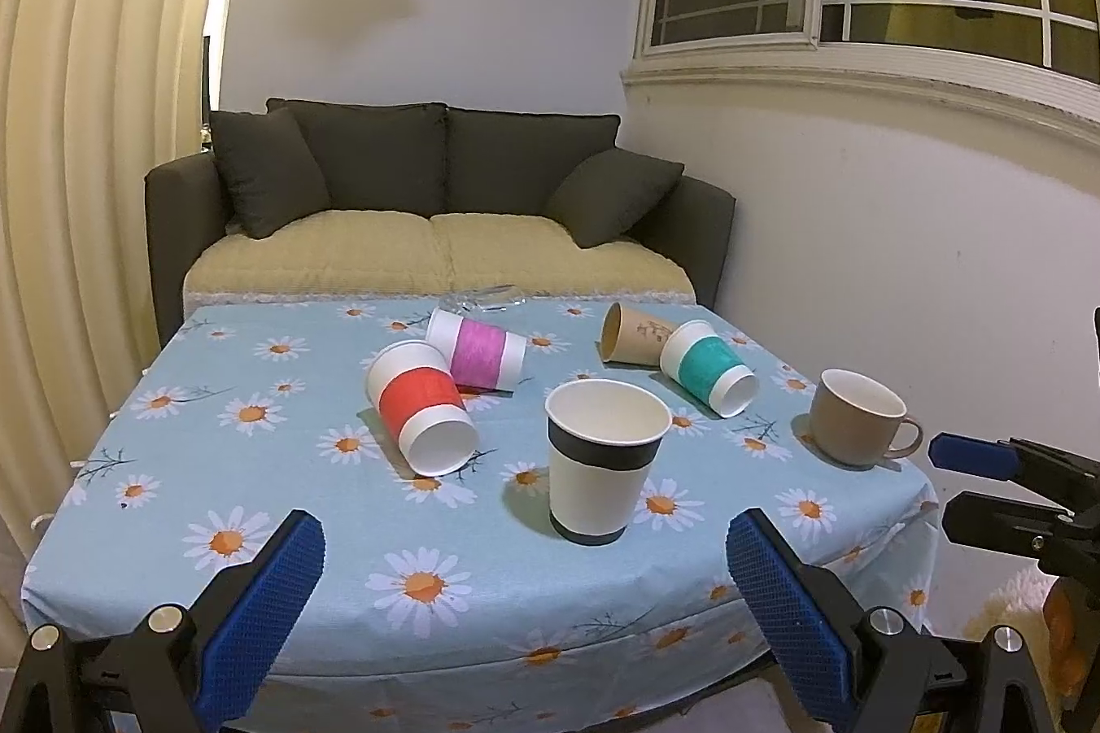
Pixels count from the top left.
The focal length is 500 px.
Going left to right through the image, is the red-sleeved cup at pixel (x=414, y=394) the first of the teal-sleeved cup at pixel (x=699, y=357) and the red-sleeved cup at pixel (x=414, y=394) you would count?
yes

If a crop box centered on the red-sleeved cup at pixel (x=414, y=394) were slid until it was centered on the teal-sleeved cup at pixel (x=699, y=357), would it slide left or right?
right

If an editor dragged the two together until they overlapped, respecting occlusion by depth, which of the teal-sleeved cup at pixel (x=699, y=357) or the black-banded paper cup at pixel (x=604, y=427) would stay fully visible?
the black-banded paper cup

